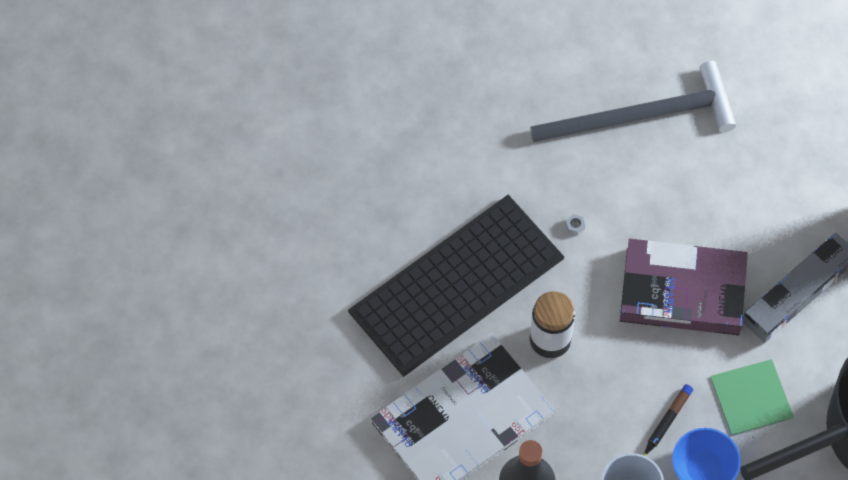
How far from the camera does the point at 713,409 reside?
362.7 centimetres

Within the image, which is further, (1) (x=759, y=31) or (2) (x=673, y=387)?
(1) (x=759, y=31)

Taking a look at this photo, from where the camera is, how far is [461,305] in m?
3.68

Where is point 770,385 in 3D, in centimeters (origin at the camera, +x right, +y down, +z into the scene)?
(49.8, 20.9, 363.9)

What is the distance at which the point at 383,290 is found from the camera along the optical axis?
368.6 centimetres

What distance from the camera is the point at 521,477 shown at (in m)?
3.33

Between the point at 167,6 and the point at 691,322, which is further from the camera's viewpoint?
the point at 167,6

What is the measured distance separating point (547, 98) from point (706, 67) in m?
0.24

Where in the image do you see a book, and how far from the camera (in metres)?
[684,287], 3.673 metres

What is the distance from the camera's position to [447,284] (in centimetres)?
369.0

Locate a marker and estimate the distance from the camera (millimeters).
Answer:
[668,418], 3605 millimeters

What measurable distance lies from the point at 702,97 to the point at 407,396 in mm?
654

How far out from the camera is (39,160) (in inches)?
149.35

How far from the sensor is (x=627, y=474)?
11.699ft

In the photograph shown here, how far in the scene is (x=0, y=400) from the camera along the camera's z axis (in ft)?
11.91

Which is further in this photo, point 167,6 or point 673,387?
point 167,6

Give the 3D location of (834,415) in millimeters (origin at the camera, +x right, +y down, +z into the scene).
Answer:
(574, 245, 3540)

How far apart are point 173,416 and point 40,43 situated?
2.141ft

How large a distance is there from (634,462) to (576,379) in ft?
0.59
